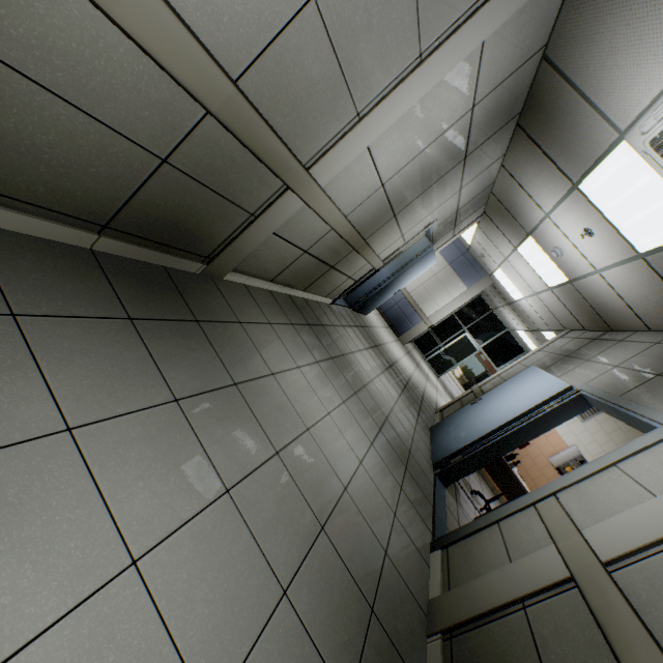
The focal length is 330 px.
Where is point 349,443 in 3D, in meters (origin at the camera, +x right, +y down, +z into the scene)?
(0.16, 1.00, 2.94)

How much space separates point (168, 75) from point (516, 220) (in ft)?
19.1

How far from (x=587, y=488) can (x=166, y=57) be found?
3.54 meters

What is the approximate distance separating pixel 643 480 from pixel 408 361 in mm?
7351

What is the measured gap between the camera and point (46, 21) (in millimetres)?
1014

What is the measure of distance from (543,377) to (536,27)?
4018mm

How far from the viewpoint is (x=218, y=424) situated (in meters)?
1.77

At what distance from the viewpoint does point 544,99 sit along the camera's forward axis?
10.5 ft

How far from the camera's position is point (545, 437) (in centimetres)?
708

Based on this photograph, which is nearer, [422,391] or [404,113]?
[404,113]

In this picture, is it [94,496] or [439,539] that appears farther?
[439,539]

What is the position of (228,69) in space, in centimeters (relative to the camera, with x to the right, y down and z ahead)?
(-45, -115, 145)

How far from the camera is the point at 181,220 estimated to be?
2.05m

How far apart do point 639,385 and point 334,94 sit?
151 inches

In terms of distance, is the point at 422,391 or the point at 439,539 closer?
the point at 439,539

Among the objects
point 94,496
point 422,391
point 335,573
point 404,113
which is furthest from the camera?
point 422,391

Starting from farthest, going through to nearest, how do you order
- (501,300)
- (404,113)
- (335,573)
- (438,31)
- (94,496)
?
(501,300)
(404,113)
(438,31)
(335,573)
(94,496)

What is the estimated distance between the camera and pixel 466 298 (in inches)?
398

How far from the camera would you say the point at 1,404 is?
3.44 feet

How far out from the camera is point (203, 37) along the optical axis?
1293 mm

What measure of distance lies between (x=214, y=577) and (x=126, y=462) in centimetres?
55

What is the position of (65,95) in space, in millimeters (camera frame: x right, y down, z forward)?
(-958, -850, 1195)

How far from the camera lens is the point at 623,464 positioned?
96.0 inches
